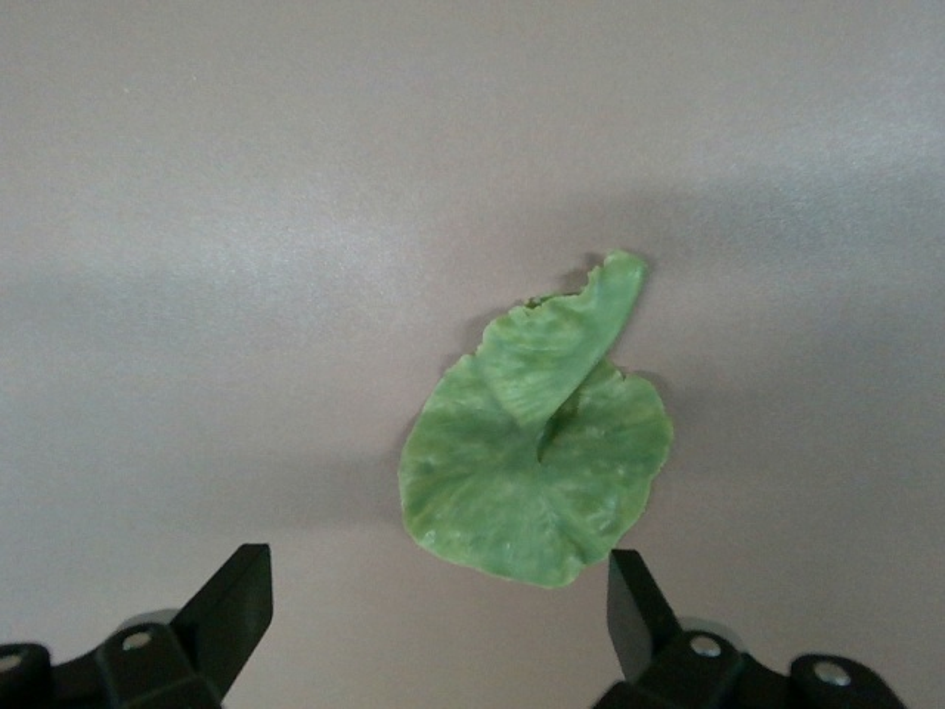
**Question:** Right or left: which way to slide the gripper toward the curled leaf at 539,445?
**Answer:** right

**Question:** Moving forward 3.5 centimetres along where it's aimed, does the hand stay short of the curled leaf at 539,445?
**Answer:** yes

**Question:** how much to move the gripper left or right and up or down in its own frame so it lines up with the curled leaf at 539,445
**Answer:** right: 3.6 centimetres, up: 2.1 centimetres

